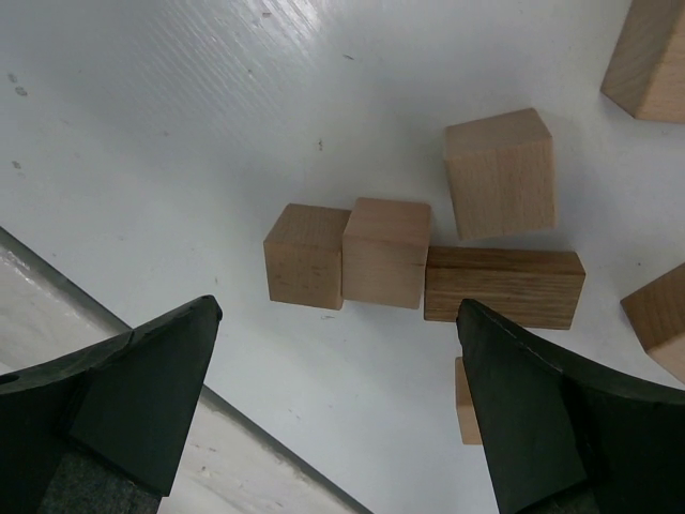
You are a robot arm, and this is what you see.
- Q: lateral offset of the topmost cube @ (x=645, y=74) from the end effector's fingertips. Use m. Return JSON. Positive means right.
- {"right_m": 0.080}
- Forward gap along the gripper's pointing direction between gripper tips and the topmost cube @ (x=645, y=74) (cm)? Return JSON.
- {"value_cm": 2.2}
